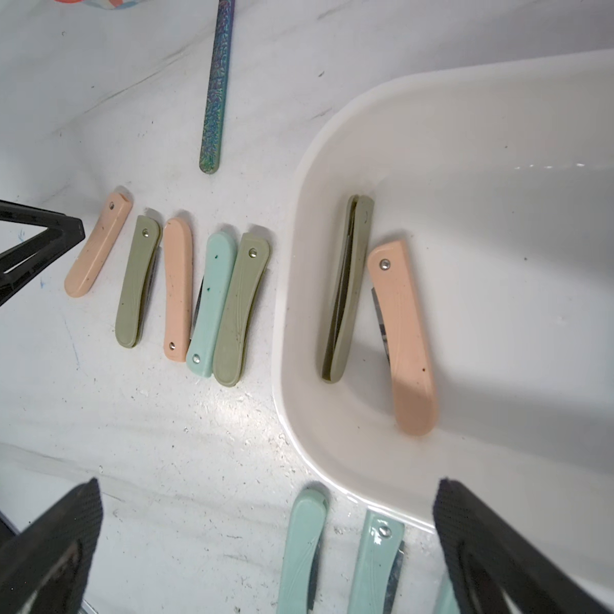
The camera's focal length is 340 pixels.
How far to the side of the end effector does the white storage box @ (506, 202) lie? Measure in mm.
Right: 121 millimeters.
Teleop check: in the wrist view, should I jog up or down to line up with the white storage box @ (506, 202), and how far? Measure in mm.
Up: 54 millimeters.
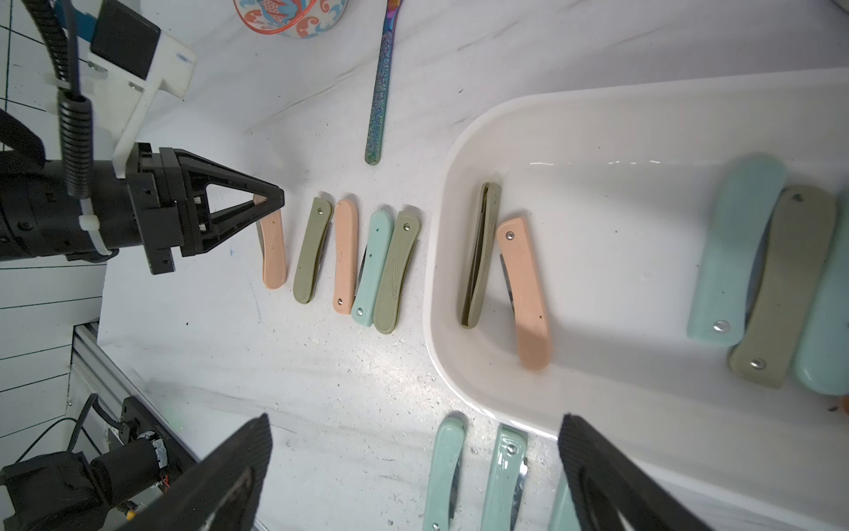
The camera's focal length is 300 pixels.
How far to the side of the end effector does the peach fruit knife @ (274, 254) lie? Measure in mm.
Left: 150 millimeters.
